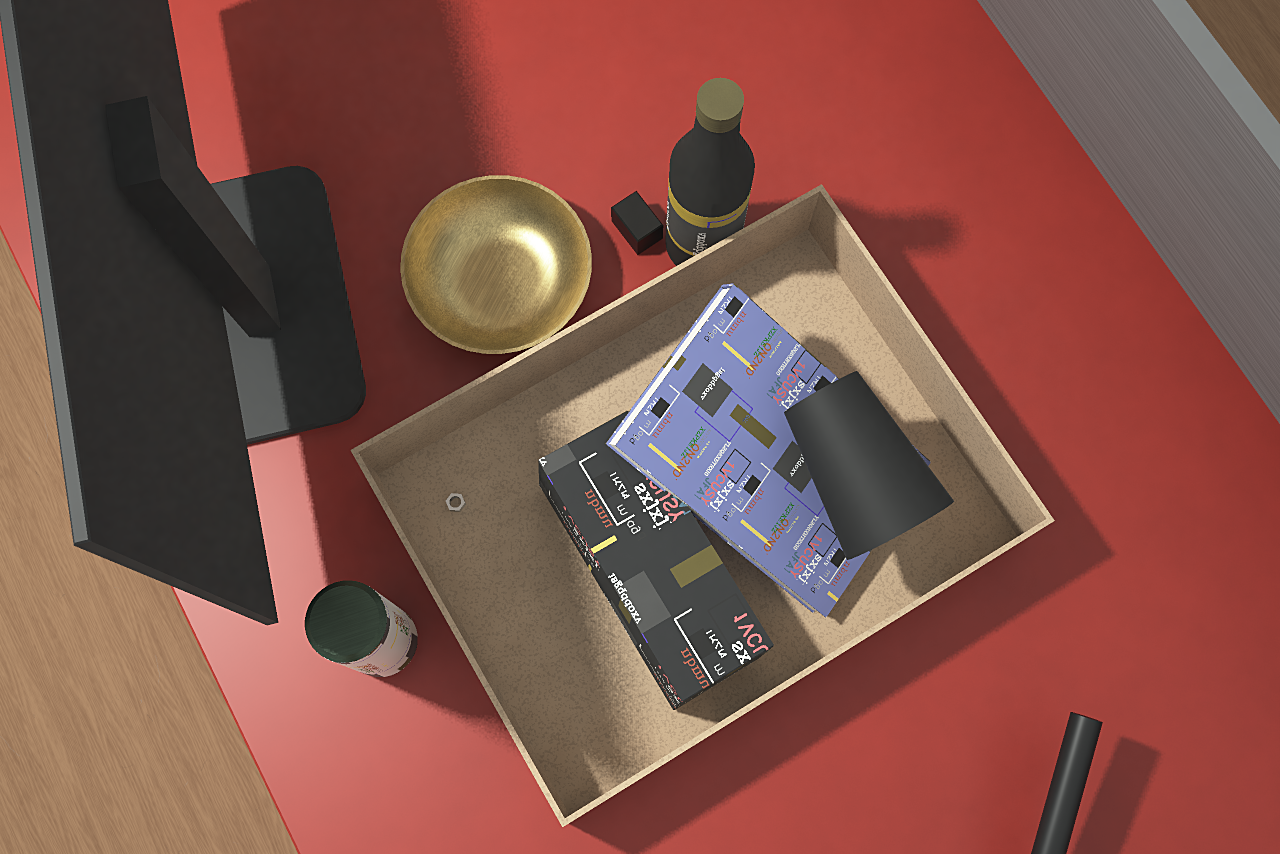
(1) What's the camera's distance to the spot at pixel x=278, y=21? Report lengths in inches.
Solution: approximately 43.8 in
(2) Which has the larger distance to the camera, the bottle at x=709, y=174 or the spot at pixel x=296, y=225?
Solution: the spot at pixel x=296, y=225
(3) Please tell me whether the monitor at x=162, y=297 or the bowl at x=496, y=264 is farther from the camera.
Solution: the bowl
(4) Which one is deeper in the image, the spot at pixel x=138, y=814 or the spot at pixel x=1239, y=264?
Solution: the spot at pixel x=138, y=814
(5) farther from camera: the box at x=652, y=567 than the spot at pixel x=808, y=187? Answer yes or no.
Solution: no
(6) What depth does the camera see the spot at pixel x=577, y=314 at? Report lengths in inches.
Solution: approximately 41.2 in
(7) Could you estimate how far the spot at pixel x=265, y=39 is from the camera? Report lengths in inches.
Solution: approximately 43.6 in
